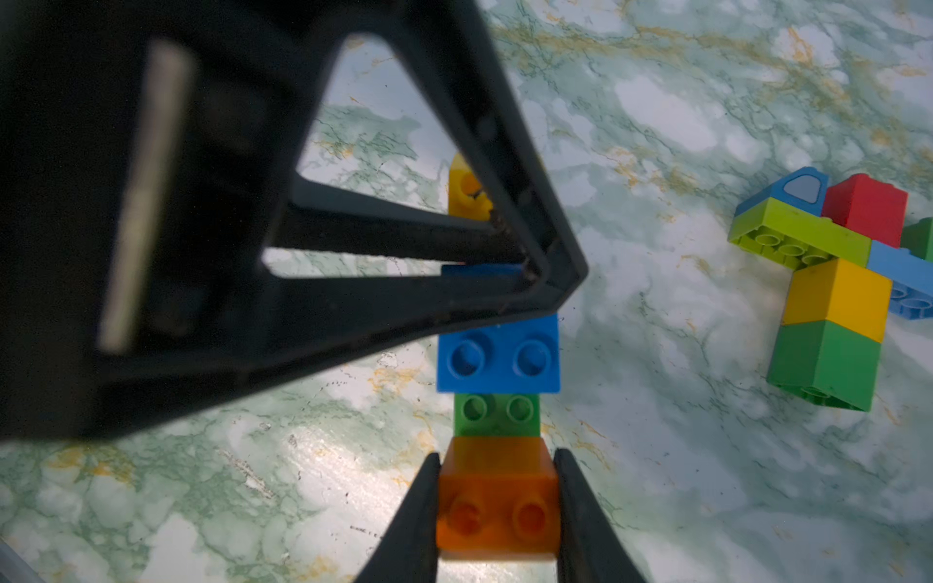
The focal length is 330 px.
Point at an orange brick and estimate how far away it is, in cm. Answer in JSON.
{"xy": [497, 505], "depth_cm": 8.0}
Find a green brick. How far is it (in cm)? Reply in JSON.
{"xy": [497, 416], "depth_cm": 9.8}
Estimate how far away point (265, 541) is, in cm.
19.0
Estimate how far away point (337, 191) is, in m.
0.076
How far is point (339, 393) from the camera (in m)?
0.208
